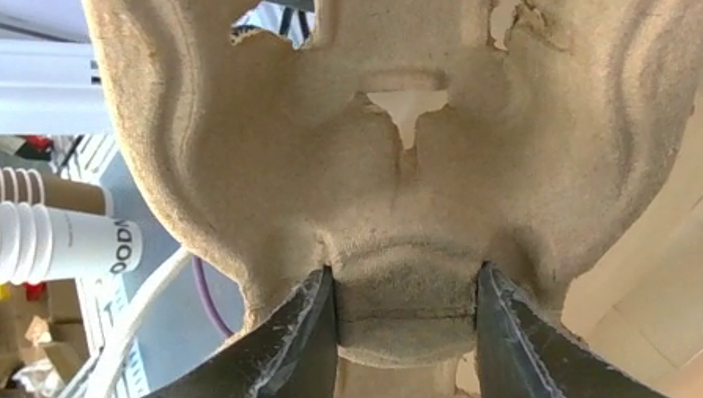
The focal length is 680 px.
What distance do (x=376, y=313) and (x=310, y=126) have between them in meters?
0.045

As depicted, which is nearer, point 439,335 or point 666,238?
point 439,335

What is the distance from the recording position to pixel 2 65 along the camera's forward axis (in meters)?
0.424

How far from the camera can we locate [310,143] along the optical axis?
0.508 feet

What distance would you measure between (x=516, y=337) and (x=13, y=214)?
2.445 feet

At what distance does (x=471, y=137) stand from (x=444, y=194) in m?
0.016

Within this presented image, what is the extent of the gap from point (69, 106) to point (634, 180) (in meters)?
0.387

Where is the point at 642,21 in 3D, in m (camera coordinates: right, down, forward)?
(0.049, -0.030, 0.110)

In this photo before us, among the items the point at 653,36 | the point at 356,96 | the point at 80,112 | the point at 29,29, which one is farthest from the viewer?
the point at 29,29

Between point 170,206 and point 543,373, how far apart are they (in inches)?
2.98

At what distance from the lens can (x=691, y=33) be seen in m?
0.109

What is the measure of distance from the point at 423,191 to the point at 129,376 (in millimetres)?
783

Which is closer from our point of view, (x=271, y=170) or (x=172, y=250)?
(x=271, y=170)

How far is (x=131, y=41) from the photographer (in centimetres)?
11.4

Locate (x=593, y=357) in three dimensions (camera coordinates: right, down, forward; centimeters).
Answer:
(3.4, 2.2, 9.2)

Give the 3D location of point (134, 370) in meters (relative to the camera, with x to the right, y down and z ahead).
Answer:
(-0.257, 0.206, 0.838)

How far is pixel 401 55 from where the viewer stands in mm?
157

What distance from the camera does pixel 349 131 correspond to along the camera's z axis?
0.519ft

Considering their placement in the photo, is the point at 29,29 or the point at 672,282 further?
the point at 29,29

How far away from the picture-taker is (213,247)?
13.6 centimetres

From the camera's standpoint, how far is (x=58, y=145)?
1.060 m

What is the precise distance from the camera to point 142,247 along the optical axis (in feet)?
2.760

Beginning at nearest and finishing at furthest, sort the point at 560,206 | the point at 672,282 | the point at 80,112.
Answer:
the point at 560,206, the point at 672,282, the point at 80,112
